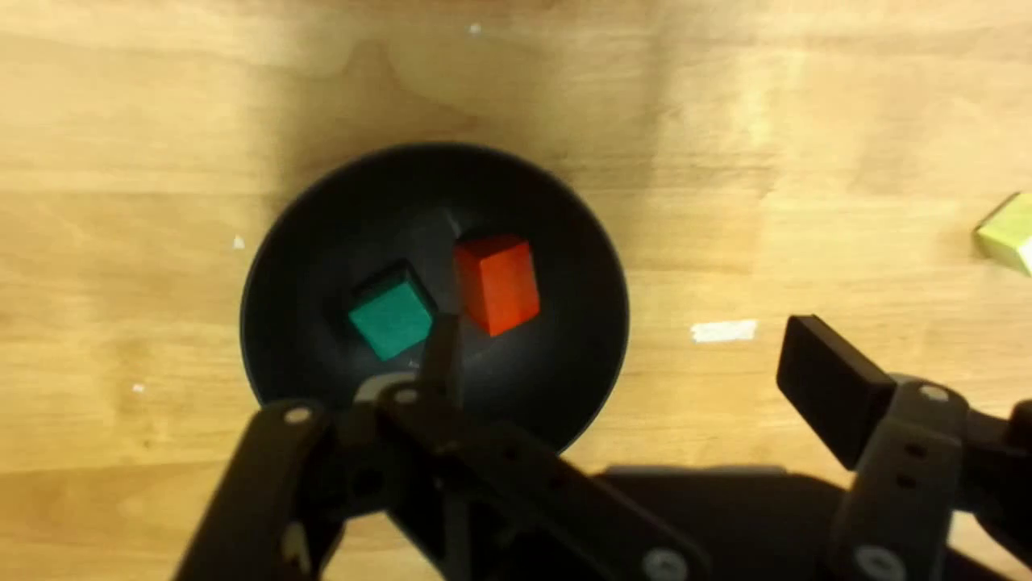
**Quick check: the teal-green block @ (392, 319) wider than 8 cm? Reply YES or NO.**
NO

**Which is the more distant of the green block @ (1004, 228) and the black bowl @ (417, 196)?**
My answer is the green block.

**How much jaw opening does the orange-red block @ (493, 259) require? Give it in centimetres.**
Something like 4.1 cm.

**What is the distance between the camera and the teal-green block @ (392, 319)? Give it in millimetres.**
Around 307 mm.

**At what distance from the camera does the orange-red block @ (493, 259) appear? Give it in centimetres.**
Approximately 30.2 cm.

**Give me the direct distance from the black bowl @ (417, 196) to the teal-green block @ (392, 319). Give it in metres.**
~0.065 m

